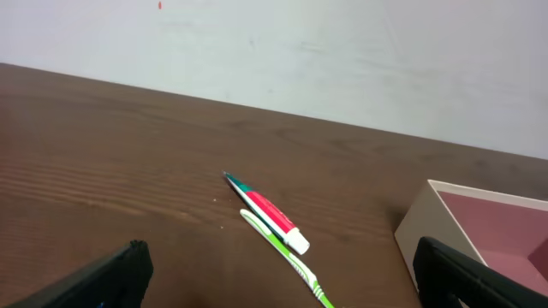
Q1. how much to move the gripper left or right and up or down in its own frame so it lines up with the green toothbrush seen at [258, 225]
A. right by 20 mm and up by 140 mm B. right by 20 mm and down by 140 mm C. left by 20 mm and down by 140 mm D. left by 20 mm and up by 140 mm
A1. C

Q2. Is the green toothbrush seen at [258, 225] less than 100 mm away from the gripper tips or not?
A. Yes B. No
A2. B

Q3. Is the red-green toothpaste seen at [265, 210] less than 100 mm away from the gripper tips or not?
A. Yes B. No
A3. B

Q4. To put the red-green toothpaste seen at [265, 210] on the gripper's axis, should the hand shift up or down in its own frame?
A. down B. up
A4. A

